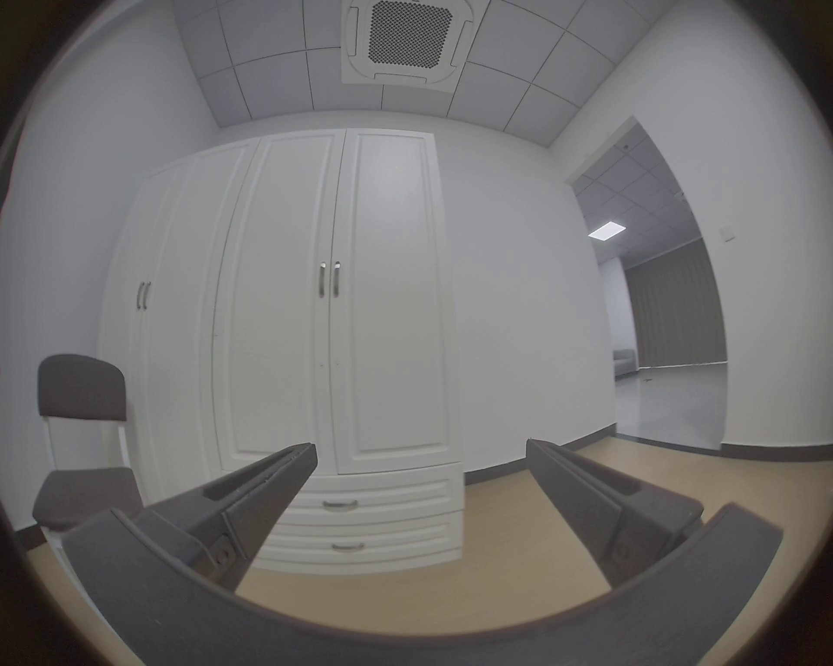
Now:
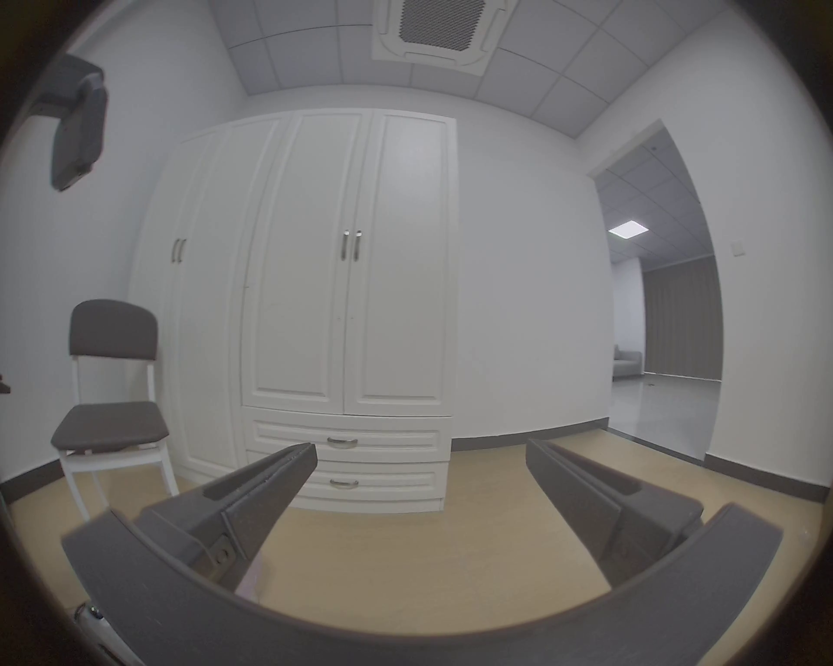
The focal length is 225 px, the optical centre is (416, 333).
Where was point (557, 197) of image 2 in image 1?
[539, 208]
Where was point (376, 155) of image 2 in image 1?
[351, 177]
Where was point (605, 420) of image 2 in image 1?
[613, 426]
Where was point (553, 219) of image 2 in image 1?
[538, 230]
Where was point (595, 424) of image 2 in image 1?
[604, 432]
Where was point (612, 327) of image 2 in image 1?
[608, 332]
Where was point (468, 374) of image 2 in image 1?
[469, 403]
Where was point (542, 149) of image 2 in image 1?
[517, 162]
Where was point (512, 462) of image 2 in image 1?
[528, 489]
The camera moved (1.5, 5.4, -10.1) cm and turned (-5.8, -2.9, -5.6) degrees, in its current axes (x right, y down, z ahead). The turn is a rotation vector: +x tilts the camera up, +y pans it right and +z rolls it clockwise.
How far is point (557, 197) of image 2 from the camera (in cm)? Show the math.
Same point in image 1: (539, 208)
Lens distortion: too large to triangulate
Depth by eye ≈ 153.4 cm
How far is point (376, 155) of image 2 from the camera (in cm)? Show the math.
Same point in image 1: (351, 177)
Lens distortion: too large to triangulate
Depth by eye ≈ 77.3 cm
